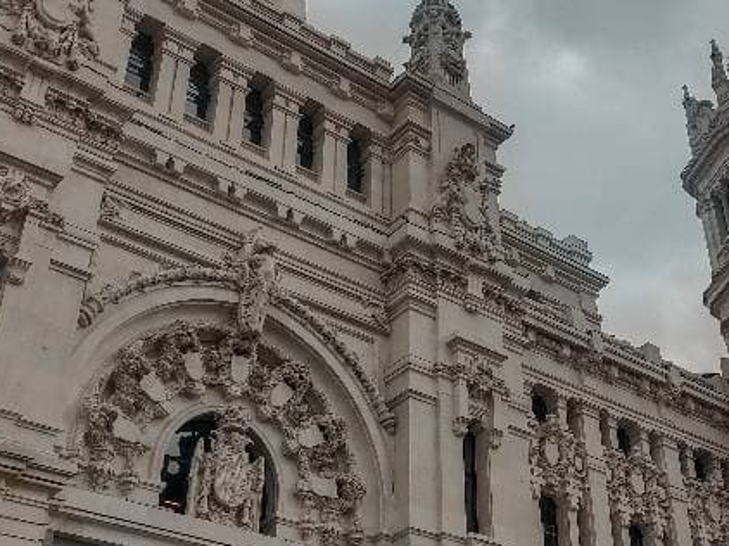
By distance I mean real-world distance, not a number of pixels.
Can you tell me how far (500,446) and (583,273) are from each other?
22.9 m

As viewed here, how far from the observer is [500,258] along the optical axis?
3221 cm

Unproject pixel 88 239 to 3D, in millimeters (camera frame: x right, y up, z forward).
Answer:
(-5710, 723, 24521)

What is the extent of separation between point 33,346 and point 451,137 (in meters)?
15.3

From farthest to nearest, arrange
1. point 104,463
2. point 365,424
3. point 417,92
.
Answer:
1. point 417,92
2. point 365,424
3. point 104,463

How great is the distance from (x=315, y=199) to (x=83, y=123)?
6.80 m

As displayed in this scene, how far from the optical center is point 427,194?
32.2m

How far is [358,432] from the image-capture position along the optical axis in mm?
27670

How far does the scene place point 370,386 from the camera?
92.6 feet

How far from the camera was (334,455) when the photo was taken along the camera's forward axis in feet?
88.9

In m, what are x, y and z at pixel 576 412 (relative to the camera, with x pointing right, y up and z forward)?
(6.71, -4.43, 35.40)

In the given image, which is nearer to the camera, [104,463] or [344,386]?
[104,463]

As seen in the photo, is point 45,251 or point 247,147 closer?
point 45,251

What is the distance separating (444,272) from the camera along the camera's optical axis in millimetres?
30321

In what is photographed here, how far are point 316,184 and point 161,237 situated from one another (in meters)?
5.85

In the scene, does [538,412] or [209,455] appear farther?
[538,412]

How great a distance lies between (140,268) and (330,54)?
10182 mm

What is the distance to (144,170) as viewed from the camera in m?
27.2

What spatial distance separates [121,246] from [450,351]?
28.6ft

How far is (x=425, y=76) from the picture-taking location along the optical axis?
1358 inches

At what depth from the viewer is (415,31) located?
37354mm

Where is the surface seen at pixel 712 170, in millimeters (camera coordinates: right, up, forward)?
(14501, 4280, 45608)

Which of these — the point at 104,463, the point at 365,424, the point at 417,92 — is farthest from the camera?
the point at 417,92
